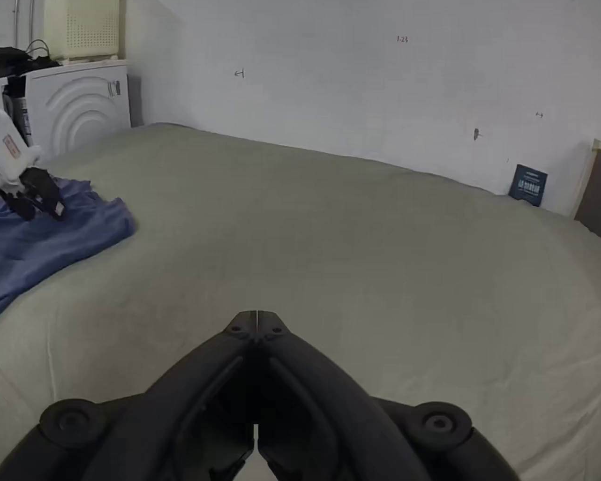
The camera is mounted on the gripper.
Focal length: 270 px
[INFO] the spot at x=348, y=124-the spot at x=141, y=288 closer to camera: spot at x=141, y=288
[INFO] viewer distance to the spot at x=230, y=188 (m): 0.589
[INFO] the spot at x=414, y=263/the spot at x=451, y=166 closer to camera: spot at x=414, y=263
[INFO] range to the spot at x=465, y=130 (m): 0.822
[INFO] line length the spot at x=230, y=188 to the spot at x=141, y=288 (m): 0.338
[INFO] the spot at x=209, y=47 range from camera (m): 0.894
